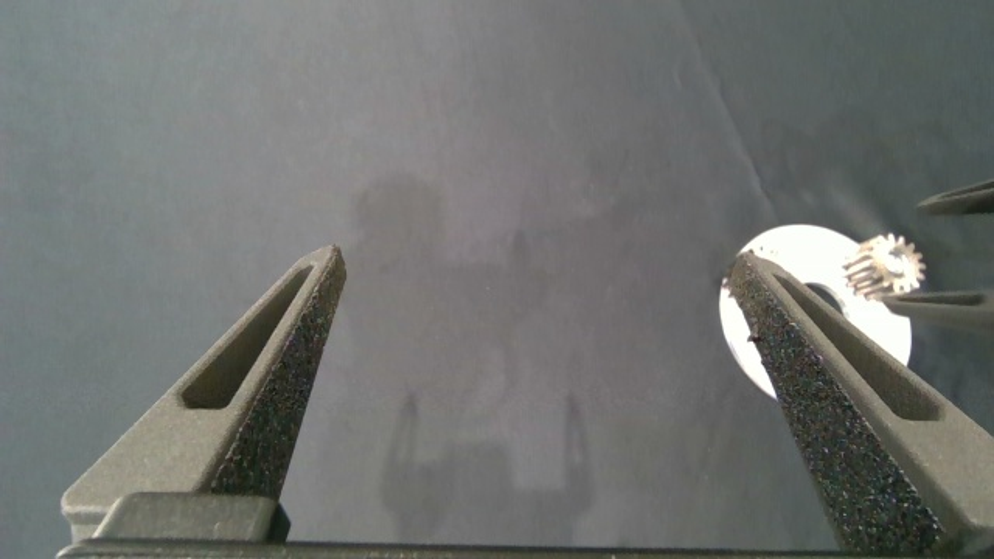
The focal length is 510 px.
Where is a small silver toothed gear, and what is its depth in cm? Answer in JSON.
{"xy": [886, 269], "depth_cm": 36.4}
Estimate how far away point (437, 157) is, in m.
0.384
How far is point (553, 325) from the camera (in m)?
0.354
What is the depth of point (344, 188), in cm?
37.2
